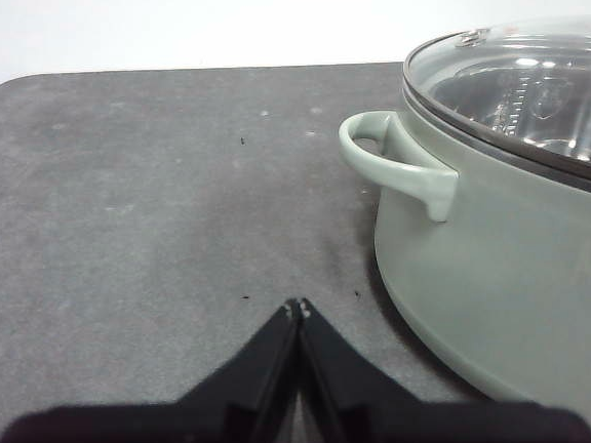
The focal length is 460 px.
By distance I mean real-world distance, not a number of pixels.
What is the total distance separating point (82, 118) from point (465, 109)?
0.456 meters

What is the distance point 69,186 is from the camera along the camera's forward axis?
431 millimetres

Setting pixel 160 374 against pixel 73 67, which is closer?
pixel 160 374

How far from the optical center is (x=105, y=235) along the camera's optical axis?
0.368m

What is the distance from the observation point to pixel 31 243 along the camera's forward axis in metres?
0.359

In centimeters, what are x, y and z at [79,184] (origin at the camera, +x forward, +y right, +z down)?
(43.4, -20.0, -3.5)

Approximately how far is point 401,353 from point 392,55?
0.608 meters

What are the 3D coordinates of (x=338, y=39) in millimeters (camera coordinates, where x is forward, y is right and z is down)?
(736, 67, -288)

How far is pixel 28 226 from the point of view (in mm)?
377

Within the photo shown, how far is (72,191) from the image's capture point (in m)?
0.424

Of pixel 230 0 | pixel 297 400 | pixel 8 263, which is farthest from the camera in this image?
pixel 230 0

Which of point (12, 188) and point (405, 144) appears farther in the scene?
point (12, 188)

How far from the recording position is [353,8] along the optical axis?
714mm

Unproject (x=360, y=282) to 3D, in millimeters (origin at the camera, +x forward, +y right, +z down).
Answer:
(321, 45, 42)

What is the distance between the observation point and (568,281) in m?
0.174

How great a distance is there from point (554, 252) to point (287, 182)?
0.285m

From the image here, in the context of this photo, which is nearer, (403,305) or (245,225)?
(403,305)

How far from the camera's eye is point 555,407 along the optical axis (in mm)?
199

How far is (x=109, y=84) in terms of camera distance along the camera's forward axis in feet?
2.200

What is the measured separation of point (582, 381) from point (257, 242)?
0.755 feet

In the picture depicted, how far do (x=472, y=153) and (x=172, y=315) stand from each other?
0.672 ft

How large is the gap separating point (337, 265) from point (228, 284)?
0.079m

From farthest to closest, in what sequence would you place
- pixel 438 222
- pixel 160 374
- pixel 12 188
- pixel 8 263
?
pixel 12 188
pixel 8 263
pixel 160 374
pixel 438 222
